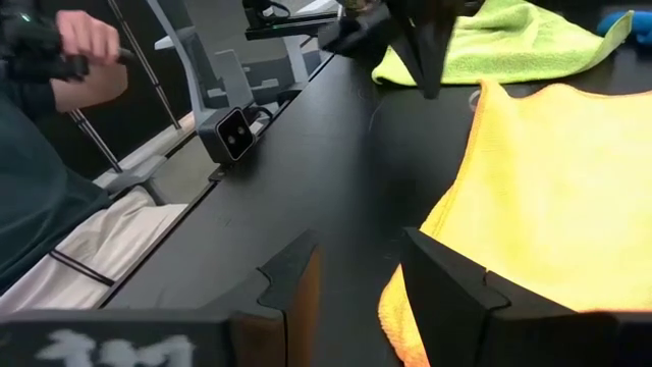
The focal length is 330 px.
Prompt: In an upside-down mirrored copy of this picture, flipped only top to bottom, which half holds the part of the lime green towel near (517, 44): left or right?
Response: Right

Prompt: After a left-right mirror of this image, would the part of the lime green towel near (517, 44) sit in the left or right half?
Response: Left

